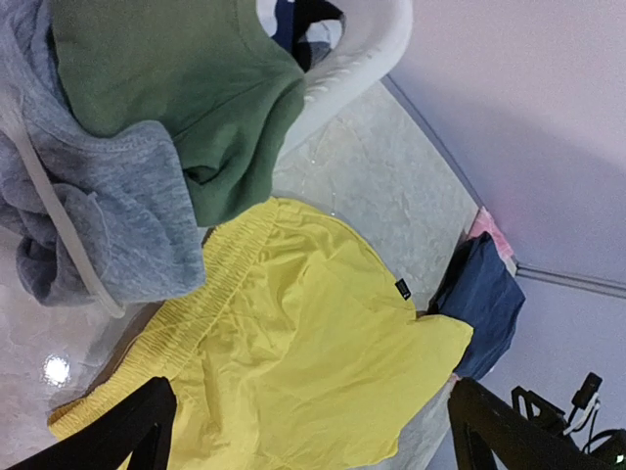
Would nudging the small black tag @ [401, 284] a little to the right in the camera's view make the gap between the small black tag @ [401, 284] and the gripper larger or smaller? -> larger
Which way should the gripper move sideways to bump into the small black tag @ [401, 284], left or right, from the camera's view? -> right
